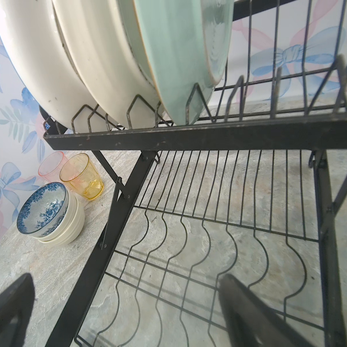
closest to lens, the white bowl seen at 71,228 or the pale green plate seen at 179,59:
The pale green plate.
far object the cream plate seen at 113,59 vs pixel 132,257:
Pixel 132,257.
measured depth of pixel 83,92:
0.17 metres.
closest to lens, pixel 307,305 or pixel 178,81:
Pixel 178,81.
